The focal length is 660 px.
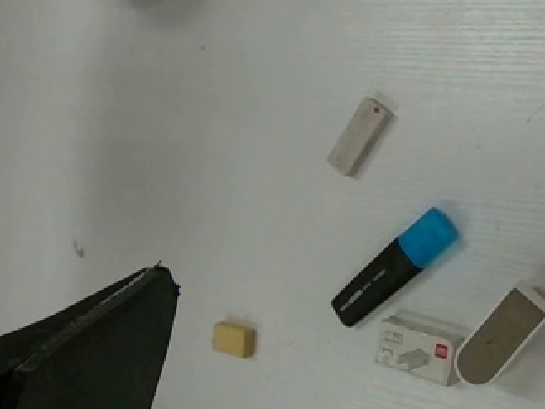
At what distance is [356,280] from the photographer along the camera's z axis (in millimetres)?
439

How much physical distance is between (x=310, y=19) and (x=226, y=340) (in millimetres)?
253

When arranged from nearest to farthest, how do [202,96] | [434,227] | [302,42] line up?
[434,227], [302,42], [202,96]

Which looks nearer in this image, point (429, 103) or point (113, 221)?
point (429, 103)

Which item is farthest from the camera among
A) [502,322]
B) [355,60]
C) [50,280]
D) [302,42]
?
[50,280]

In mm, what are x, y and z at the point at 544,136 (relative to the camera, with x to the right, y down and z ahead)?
(161, -40, 369)

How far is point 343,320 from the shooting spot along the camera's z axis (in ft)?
1.471

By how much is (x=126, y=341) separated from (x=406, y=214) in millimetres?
324

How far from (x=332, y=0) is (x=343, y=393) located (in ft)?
0.921

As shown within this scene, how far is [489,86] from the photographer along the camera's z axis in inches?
15.40

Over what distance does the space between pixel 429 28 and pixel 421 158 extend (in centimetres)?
8.5

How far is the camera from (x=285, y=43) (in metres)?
0.494

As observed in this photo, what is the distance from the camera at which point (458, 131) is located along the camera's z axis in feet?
1.328

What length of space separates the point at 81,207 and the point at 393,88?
0.351 metres

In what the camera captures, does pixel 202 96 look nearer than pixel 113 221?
Yes

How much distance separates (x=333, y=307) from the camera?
454 millimetres

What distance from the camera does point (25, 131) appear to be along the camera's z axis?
2.342ft

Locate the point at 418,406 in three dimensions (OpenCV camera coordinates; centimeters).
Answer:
(9.6, 13.3, 42.3)

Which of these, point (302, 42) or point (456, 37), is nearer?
point (456, 37)

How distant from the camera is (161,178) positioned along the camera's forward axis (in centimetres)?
58.1

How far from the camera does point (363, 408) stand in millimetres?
451

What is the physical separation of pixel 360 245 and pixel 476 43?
0.156 metres

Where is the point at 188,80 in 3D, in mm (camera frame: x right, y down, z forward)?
(-69, -104, 561)
